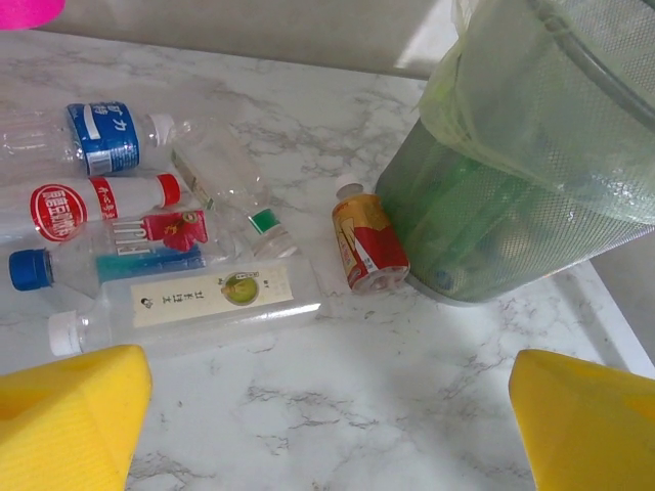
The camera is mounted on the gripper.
Suppose the image is mirrored across its vertical midline. Is the loose bottles at (155, 235) then left or right of centre?
Right.
If this image were projected onto a thin screen and watched from behind the screen, would the small red-gold bottle at (367, 244) appear to the right or left of the loose bottles at (155, 235)?
Left.
